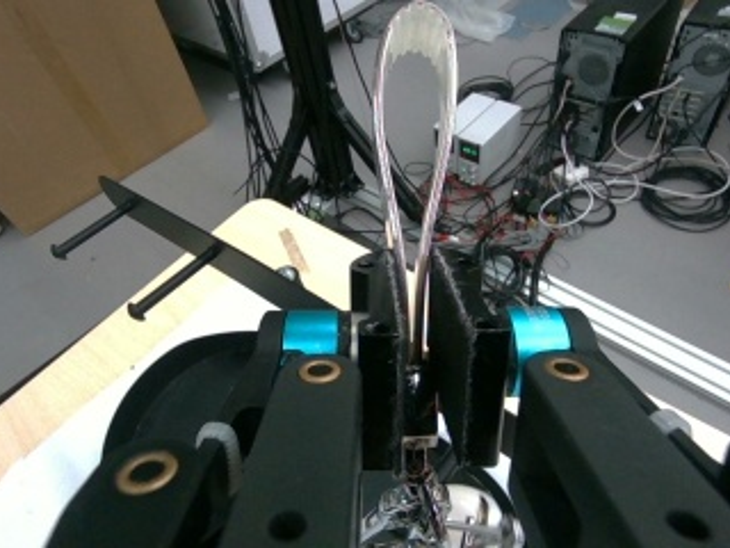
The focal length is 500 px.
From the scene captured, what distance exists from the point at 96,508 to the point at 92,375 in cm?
43.7

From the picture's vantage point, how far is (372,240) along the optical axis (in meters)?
1.338

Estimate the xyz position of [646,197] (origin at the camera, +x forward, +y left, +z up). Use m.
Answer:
(1.276, -0.724, 0.197)

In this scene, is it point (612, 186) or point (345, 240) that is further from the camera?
point (612, 186)

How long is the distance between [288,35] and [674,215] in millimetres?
1025

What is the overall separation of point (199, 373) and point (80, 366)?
0.132 meters

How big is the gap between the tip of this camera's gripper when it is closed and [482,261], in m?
1.099

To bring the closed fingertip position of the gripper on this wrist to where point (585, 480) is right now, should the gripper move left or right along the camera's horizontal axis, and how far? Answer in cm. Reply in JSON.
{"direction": "right", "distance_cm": 1.6}

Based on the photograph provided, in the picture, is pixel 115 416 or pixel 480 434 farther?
pixel 115 416

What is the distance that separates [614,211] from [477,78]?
80.7 centimetres

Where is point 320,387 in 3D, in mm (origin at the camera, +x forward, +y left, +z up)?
(67, 6, -15)

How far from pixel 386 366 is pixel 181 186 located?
170.4 cm

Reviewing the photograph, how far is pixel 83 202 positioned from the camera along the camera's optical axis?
1651 mm

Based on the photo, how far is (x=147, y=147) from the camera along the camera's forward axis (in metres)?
1.714

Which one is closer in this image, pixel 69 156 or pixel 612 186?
pixel 612 186

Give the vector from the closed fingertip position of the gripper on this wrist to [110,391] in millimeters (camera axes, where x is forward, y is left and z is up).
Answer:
(283, 212, -88)

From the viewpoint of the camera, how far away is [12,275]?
1.480 meters

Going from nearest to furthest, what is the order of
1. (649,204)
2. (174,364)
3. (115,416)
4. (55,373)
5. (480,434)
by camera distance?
(480,434), (115,416), (174,364), (55,373), (649,204)

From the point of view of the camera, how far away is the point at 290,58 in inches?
45.92

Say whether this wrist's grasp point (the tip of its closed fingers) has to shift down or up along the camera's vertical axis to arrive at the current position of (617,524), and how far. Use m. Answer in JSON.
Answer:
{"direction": "down", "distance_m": 0.018}

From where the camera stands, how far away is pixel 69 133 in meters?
1.515

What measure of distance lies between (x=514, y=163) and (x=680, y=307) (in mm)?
586

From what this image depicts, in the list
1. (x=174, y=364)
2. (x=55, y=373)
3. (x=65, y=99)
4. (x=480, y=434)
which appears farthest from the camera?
(x=65, y=99)

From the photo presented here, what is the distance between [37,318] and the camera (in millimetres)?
1351

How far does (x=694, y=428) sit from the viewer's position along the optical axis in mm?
324

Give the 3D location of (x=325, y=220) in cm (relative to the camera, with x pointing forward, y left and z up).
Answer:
(141.9, 11.4, 15.3)

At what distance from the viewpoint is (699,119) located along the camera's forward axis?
1283 mm
